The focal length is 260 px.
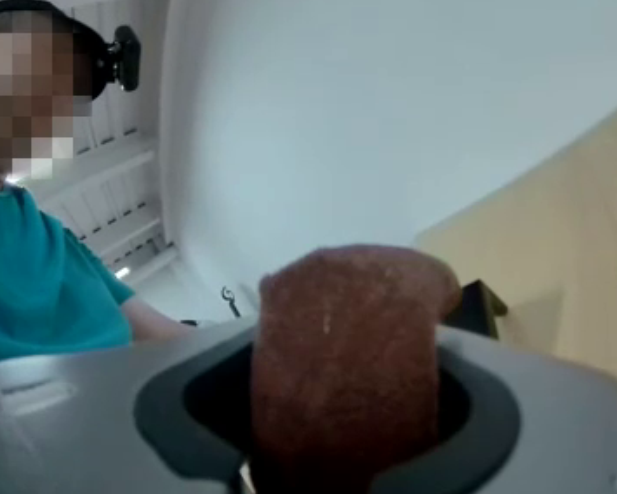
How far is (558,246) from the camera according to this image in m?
0.374

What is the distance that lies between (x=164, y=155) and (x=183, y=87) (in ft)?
2.817

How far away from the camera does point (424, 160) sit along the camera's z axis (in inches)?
34.40

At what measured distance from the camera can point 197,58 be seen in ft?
4.225

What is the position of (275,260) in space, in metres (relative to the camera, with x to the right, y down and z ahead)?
(-0.259, 0.105, 2.088)

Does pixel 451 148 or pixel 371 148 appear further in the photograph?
pixel 371 148

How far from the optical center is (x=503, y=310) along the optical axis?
1.259 feet

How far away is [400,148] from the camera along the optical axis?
905 mm

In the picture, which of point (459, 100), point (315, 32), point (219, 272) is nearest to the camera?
point (459, 100)

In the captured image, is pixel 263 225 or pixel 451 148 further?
pixel 263 225

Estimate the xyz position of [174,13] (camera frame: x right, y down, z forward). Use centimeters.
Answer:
(-80.4, -128.3, 105.4)

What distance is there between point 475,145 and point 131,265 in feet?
15.817

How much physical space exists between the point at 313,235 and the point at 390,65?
1.041 metres

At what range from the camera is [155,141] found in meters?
2.093

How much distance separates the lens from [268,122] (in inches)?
49.48

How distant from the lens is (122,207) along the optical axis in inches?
122.01

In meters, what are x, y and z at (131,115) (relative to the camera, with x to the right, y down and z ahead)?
(-1.617, -1.099, 1.935)

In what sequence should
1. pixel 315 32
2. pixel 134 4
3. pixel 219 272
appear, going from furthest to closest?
1. pixel 219 272
2. pixel 134 4
3. pixel 315 32

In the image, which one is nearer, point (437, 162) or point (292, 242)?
point (437, 162)

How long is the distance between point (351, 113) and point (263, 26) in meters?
0.587

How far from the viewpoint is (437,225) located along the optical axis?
0.982 metres

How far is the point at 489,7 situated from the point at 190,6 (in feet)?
5.060

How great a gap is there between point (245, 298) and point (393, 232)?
94.14 inches
